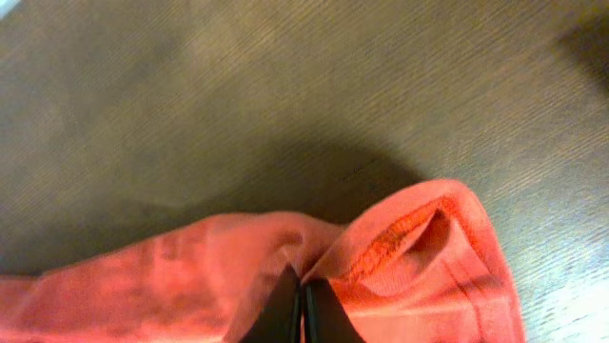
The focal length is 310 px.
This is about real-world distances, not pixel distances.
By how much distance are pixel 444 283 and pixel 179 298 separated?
5.90 inches

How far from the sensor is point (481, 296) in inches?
5.87

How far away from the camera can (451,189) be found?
146 mm

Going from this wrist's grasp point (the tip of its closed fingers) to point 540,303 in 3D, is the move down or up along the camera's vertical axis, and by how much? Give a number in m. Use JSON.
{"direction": "down", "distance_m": 0.030}

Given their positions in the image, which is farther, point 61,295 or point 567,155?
point 61,295

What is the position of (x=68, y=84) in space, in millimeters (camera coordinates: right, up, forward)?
(-162, 60, 211)

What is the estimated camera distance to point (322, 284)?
0.259 ft

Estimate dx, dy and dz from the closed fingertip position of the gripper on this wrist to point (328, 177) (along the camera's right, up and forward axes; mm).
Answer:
(15, 31, 78)

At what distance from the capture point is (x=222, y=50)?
187 mm

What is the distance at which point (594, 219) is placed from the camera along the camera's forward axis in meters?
0.146

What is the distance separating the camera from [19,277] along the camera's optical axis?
21.7 cm

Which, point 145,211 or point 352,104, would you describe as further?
point 145,211

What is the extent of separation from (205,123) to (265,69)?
0.163 ft

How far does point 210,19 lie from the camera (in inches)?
7.45

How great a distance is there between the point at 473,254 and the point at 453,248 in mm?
11

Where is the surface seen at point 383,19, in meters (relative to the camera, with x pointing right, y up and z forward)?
(0.045, 0.082, 0.168)

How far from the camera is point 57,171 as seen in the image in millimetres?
212

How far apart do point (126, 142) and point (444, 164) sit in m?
0.194

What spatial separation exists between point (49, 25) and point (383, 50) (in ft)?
0.756

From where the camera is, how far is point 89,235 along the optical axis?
0.674 feet

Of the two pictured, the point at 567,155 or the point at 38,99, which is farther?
the point at 38,99

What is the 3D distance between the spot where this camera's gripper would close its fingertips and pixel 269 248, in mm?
78

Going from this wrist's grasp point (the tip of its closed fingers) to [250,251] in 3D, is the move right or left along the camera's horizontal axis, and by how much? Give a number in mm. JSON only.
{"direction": "left", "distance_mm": 28}

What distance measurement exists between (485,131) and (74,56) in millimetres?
262

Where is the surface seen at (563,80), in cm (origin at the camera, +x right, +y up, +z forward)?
(12.8, 4.4, 14.9)
